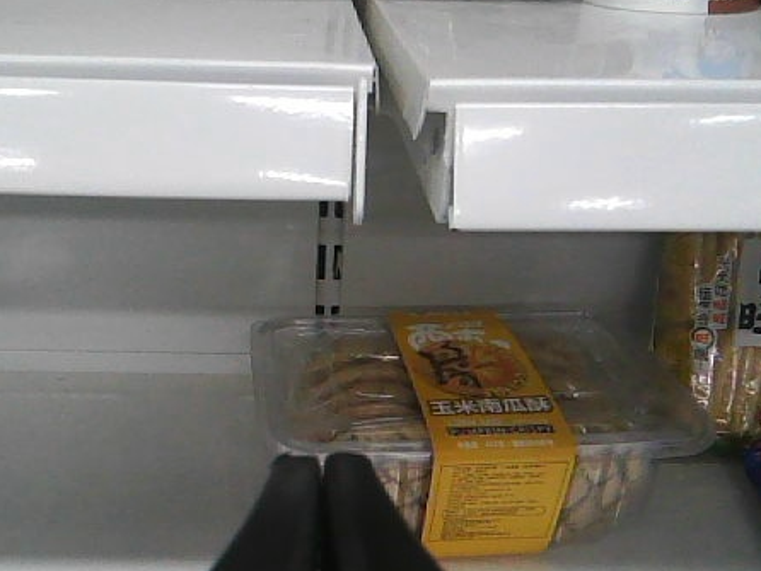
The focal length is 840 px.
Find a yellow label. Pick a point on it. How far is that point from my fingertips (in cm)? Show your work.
Where the fingertips would meet: pixel (320, 512), depth ≈ 12.0 cm
Yellow label: pixel (500, 433), depth ≈ 42.2 cm
Forward = object depth - fingertip depth = 42.2 - 12.0 = 30.2 cm
Right of the fingertips ≈ 9.1 cm
Down from the fingertips ≈ 3.6 cm
Distance = √(forward² + right² + down²) = √(30.2² + 9.1² + 3.6²) = 31.7 cm
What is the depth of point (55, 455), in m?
0.55
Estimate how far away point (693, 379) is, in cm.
54.9
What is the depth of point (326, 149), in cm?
21.0
